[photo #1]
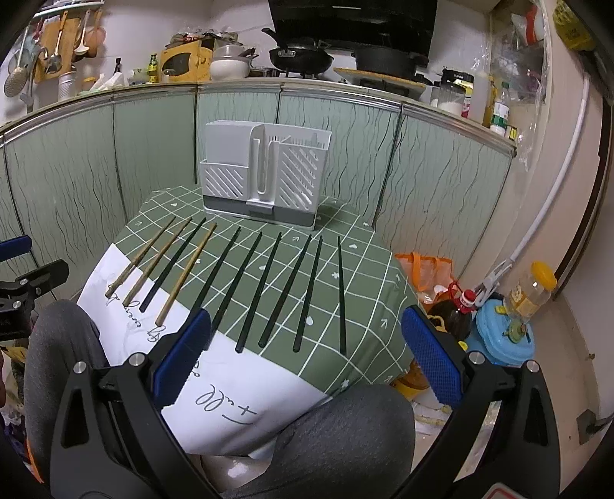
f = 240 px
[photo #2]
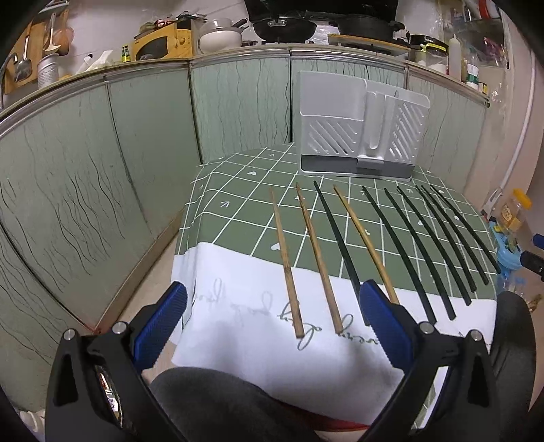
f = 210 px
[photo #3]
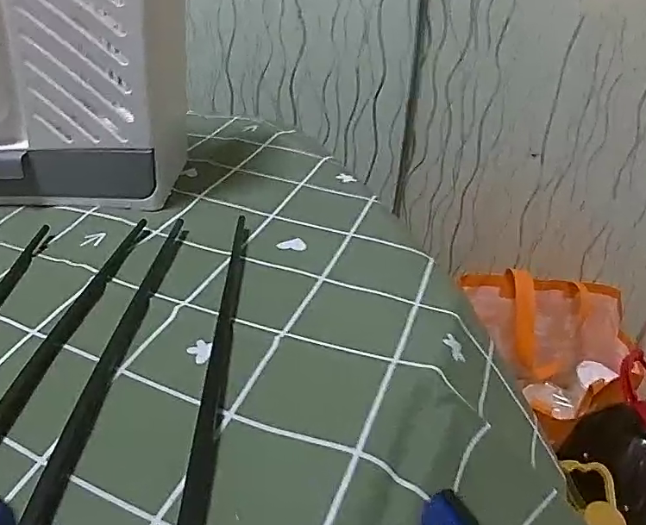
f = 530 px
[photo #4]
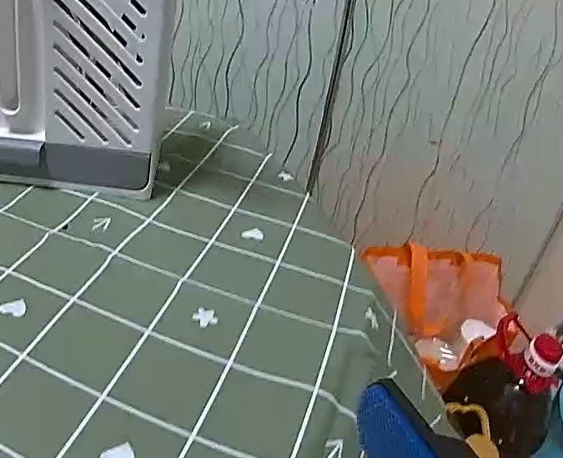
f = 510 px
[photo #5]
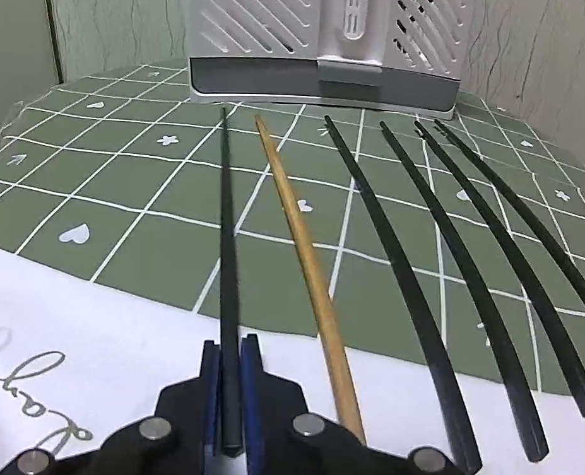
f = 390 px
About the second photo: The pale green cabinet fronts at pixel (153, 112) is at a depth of 23.1 inches.
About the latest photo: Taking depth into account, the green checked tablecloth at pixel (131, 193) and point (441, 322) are 6.3 inches apart.
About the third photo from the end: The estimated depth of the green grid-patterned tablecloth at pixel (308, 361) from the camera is 8.1 inches.
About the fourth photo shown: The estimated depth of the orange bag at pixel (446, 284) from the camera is 28.5 inches.
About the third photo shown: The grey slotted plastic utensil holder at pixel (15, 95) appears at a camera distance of 10.2 inches.
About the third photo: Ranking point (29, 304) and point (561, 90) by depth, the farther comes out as point (561, 90).
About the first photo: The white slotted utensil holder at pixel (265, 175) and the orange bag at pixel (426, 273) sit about 24.3 inches from each other.
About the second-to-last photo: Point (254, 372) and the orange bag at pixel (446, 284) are 20.8 inches apart.
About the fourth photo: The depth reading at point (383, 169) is 31.2 inches.
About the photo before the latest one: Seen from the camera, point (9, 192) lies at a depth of 13.5 inches.
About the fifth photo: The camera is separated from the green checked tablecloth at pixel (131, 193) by 7.5 inches.
